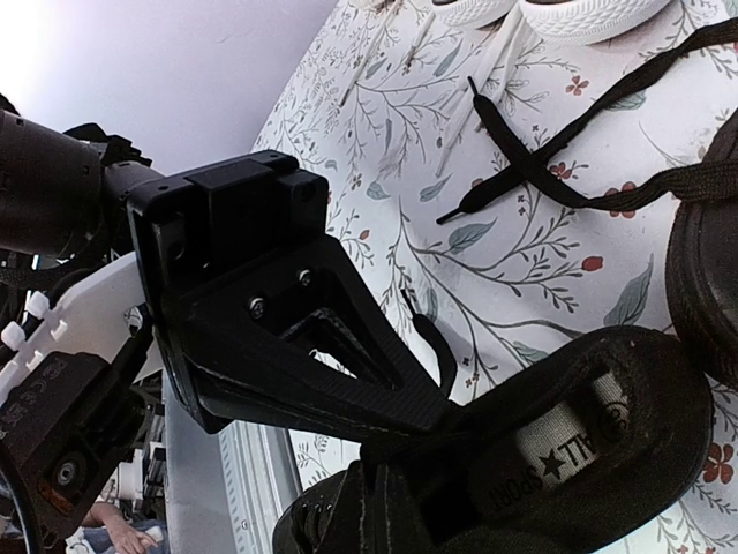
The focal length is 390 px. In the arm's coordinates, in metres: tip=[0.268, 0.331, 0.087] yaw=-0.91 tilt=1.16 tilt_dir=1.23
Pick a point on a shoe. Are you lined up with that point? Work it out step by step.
Shoe: pixel (585, 444)
Going straight down, the gripper lands at: (443, 469)
Error right in the image ≈ 0.032 m
Error up in the image ≈ 0.002 m
Image right, in the arm's axes = (cos(yaw), sin(yaw)) = (cos(-0.91), sin(-0.91)) = (0.614, -0.790)
Image up, in the arm's axes = (-sin(yaw), cos(yaw)) = (0.790, 0.614)
Move = error right * image right + error up * image up = 0.032 * (0.614, -0.790) + 0.002 * (0.790, 0.614) = (0.021, -0.024) m
New position = tip + move = (0.268, 0.331) + (0.021, -0.024) = (0.289, 0.307) m
Distance to move = sqrt(0.021^2 + (-0.024)^2) = 0.032 m
Lined up (within 0.02 m)? 0.032 >= 0.02, so no
